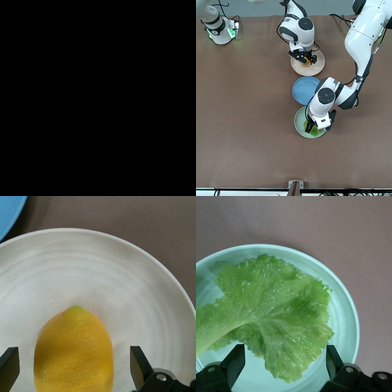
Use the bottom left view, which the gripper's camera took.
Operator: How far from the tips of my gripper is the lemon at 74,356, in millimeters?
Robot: Something like 36 millimeters.
